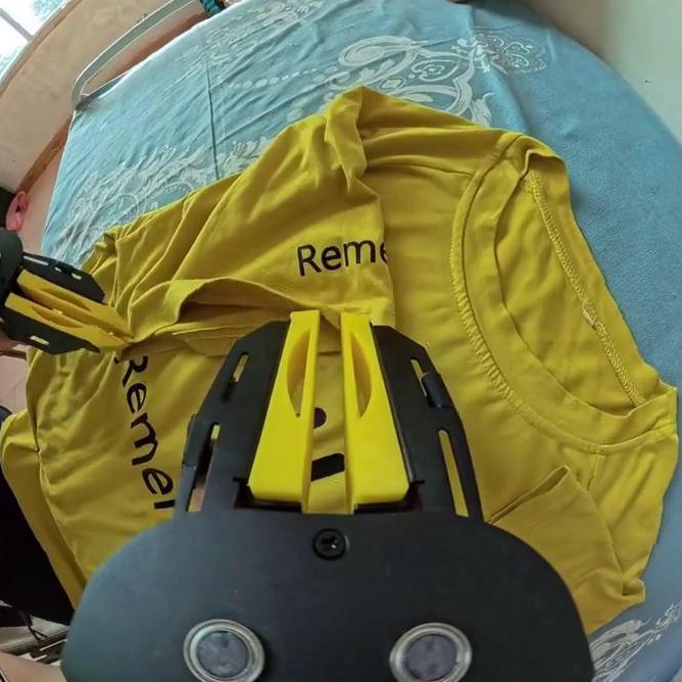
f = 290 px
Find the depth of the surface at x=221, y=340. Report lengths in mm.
252 mm
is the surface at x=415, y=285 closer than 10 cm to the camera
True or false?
false
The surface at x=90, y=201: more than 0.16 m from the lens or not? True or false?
true
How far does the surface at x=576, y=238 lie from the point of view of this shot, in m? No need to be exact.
0.19 m
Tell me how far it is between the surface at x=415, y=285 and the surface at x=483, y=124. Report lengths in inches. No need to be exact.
8 in
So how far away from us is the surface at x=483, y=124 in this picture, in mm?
228 mm
